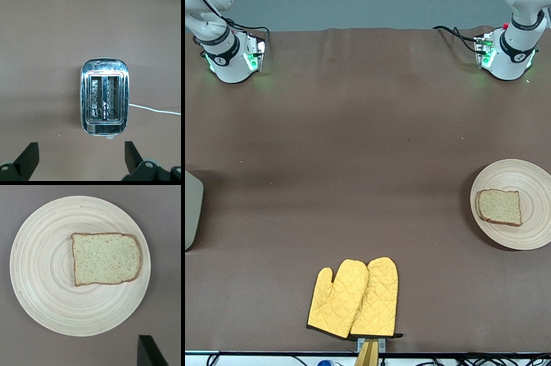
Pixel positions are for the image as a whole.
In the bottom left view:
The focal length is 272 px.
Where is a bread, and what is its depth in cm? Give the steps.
Location: (105, 258)
Endpoints: (74, 259), (140, 257)
Size in the image = sqrt((140 - 74)^2 + (259 - 257)^2) = 66 px
True size: about 14.1 cm
Depth = focal length * true size / size in the image = 272 * 14.1 / 66 = 58.1 cm
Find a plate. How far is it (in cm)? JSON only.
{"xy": [52, 295], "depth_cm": 61.5}
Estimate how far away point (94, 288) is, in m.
0.61
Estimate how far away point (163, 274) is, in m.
0.62
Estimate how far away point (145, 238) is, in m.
0.61
